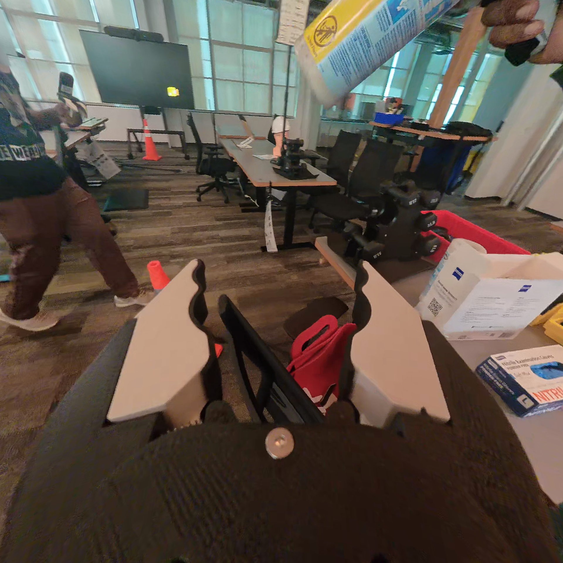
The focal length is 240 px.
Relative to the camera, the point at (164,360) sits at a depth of 7.2 centimetres.
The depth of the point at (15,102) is 90.0 centimetres.
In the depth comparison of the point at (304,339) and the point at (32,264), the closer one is the point at (304,339).
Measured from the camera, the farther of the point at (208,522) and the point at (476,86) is the point at (476,86).
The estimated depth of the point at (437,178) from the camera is 289.4 centimetres.
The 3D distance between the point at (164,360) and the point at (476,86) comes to 681.5 centimetres.
